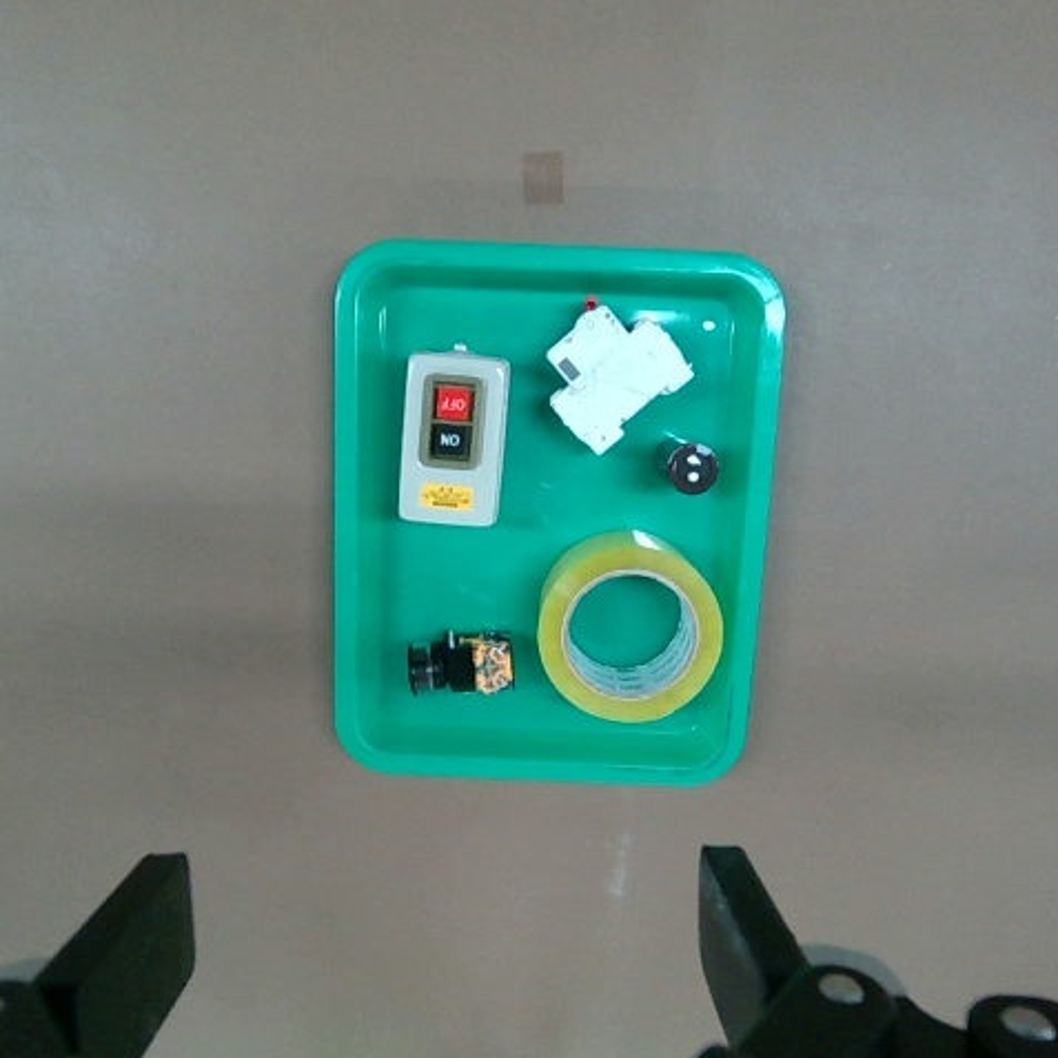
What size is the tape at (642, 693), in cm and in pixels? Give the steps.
Physical size ~ 11.5 cm
Opposite edges: (559, 561), (692, 694)
Apparent size = sqrt((692 - 559)**2 + (694 - 561)**2) = 188 px
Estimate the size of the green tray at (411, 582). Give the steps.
Physical size ~ 33.1 cm
Opposite edges: (542, 777), (562, 248)
Apparent size = sqrt((562 - 542)**2 + (777 - 248)**2) = 529 px
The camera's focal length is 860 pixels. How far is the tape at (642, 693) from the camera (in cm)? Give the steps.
Distance = focal length * physical size / apparent size = 860 * 11.5 / 188 = 52.6 cm
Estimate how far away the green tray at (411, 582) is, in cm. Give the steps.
Distance = focal length * physical size / apparent size = 860 * 33.1 / 529 = 53.8 cm
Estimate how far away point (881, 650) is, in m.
0.566
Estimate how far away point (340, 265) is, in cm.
52.3
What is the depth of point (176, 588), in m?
0.566
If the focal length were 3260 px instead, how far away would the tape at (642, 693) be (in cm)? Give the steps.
Distance = focal length * physical size / apparent size = 3260 * 11.5 / 188 = 199.4 cm
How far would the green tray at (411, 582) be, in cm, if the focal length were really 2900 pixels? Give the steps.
Distance = focal length * physical size / apparent size = 2900 * 33.1 / 529 = 181.5 cm
